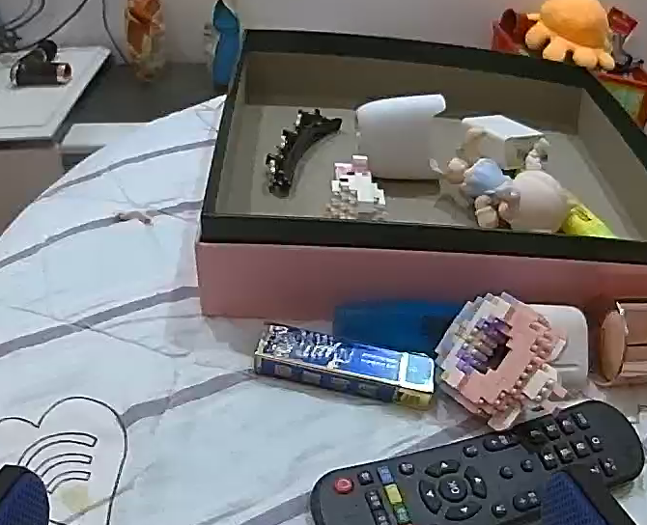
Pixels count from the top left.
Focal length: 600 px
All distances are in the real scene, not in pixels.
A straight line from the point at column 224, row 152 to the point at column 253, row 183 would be 0.055 metres long.
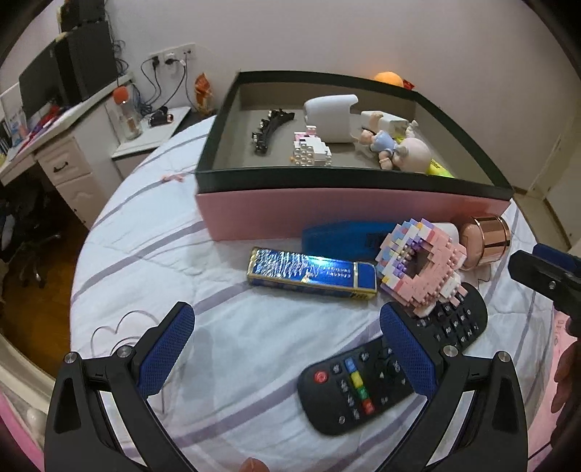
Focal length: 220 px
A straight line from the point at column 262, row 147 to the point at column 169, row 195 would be 0.101 metres long.
